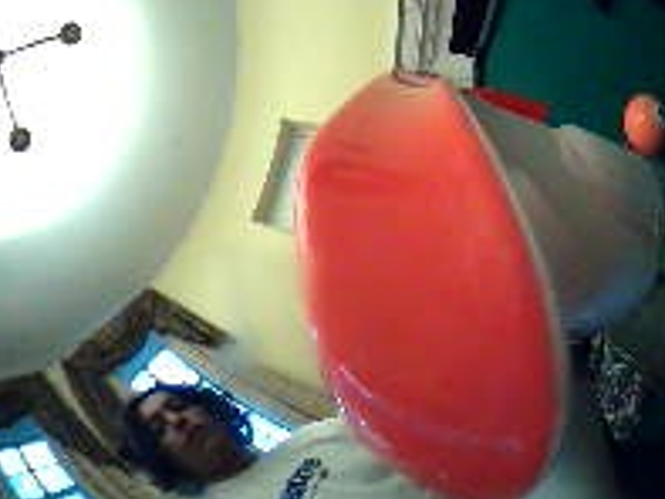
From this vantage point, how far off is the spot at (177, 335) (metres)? 2.53
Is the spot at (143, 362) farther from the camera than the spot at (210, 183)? no
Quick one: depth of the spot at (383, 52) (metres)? 2.35
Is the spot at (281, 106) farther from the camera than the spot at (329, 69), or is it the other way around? spot at (281, 106)
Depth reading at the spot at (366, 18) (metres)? 2.13
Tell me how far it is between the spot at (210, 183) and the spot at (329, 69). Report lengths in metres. 2.37
